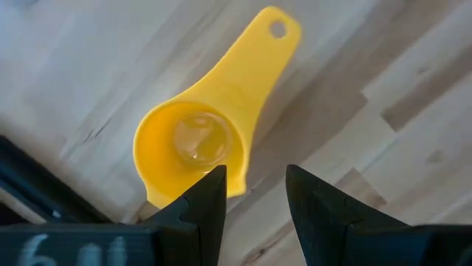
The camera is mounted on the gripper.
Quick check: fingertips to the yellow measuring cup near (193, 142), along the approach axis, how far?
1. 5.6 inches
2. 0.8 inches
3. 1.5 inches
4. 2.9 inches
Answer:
4
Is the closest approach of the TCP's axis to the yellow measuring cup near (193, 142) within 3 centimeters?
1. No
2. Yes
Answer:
1
